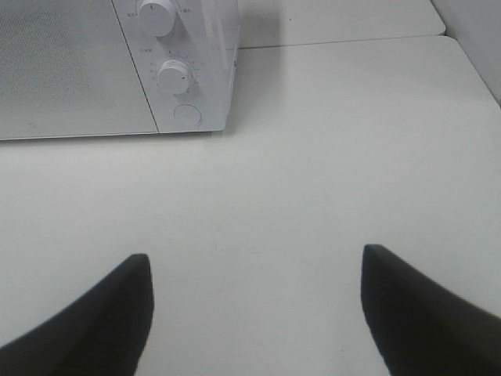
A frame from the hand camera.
How far forward must the end effector still travel before its fingertips come level with the microwave @ <91, 66>?
Around 39 cm
Do you know how far the fingertips are from the larger white power knob @ <157, 13>?
Around 36 cm
What's the left-right separation from the fingertips to the microwave @ <91, 66>?
19 cm to the left
vertical gripper-frame offset to the microwave @ <91, 66>?
3 cm up
